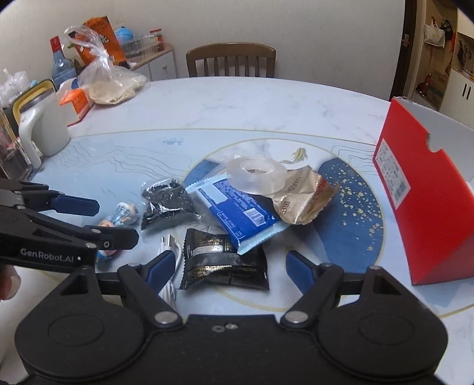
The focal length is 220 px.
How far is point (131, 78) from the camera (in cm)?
47.9
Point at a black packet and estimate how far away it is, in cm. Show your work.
Pixel: (222, 261)
Endpoints: (184, 259), (266, 259)
Size in pixels = 266 - 184 = 82 px
Real size ≈ 6.4 cm
Depth = focal length × real size / size in pixels = 220 × 6.4 / 82 = 17.2 cm
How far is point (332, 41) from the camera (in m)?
0.79
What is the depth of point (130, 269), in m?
0.09
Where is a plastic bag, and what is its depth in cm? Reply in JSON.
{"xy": [110, 86], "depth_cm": 44.4}
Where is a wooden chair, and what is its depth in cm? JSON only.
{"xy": [231, 50], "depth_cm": 87.2}
